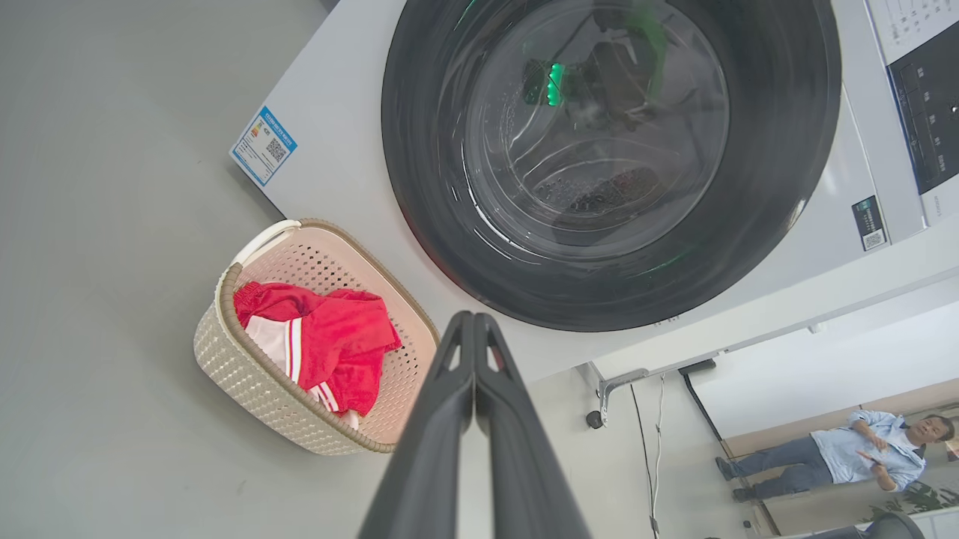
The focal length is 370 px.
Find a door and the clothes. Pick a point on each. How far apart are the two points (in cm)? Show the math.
Door: at (614, 158), depth: about 47.1 cm
Clothes: at (315, 345), depth: about 43.5 cm
Difference in the image plane: about 43.7 cm
Depth difference = 47.1 - 43.5 = 3.6 cm
Total distance = sqrt(difference in the image plane^2 + depth difference^2) = sqrt(43.7^2 + 3.6^2) = 43.8 cm
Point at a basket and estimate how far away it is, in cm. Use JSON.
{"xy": [247, 382], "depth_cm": 36.8}
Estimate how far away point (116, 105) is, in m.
0.412
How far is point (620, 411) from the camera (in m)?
1.579
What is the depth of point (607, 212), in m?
0.492
